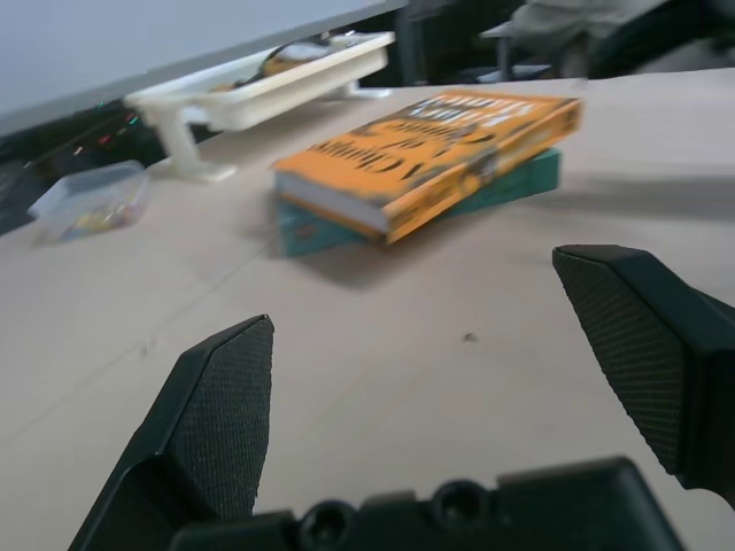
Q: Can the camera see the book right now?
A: Yes.
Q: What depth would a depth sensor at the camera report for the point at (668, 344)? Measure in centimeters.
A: 6.5 cm.
